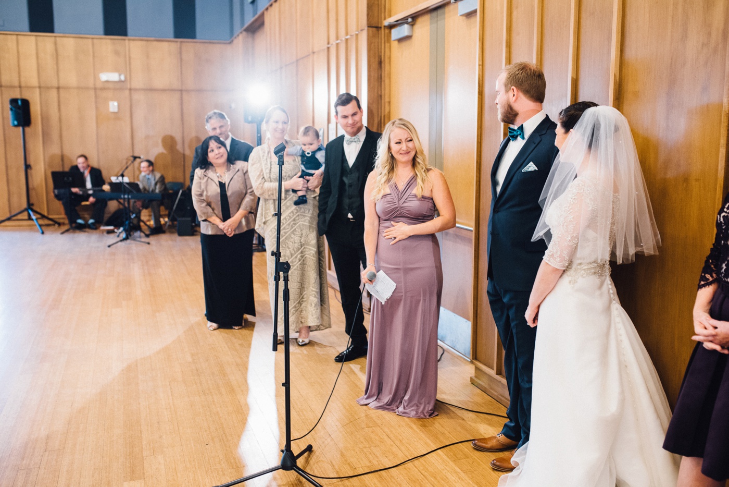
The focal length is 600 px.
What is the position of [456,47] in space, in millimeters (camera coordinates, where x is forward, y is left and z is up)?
(4332, -659, 1401)

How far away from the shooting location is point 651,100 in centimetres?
241

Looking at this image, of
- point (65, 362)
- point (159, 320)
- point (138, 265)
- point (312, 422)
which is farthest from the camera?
point (138, 265)

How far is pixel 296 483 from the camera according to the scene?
2686mm

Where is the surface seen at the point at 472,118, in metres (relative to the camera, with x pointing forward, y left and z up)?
(4.14, -0.74, 0.85)

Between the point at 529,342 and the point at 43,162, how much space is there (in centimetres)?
1142

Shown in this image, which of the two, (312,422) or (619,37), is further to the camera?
(312,422)

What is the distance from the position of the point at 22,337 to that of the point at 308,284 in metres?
2.35

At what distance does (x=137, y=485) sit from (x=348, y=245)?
2.07 metres

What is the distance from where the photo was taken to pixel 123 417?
336 centimetres

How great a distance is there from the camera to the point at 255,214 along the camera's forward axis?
6305 mm

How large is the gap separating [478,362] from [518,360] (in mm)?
1019

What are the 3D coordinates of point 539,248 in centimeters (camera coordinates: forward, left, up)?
(270, -78, -2)

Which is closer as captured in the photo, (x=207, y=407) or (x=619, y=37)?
(x=619, y=37)

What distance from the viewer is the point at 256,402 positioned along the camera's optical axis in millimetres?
3562

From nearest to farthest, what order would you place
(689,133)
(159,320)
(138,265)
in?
(689,133), (159,320), (138,265)

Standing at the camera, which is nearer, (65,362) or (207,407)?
(207,407)

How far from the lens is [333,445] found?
119 inches

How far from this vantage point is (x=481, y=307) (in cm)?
374

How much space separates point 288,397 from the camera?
8.93 ft

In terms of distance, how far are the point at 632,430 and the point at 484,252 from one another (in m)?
1.53

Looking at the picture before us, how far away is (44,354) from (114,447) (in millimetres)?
1775

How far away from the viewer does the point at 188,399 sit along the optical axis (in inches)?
142
